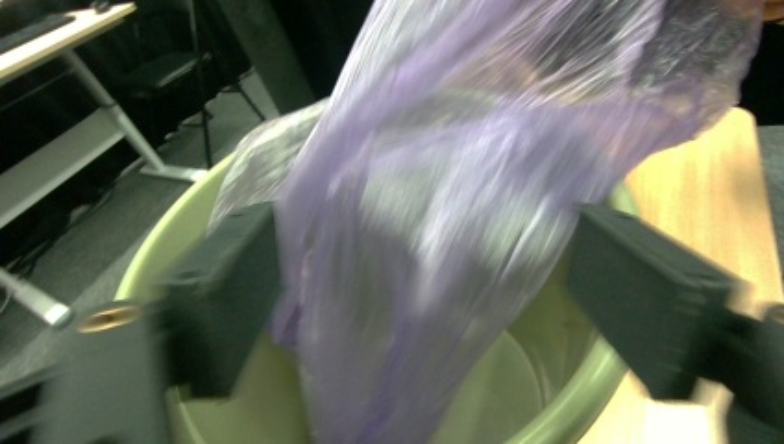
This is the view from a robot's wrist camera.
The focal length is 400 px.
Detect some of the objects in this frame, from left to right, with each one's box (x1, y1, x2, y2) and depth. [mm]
1. white desk: [0, 4, 205, 324]; 1598 mm
2. black chair: [116, 0, 264, 166]; 1925 mm

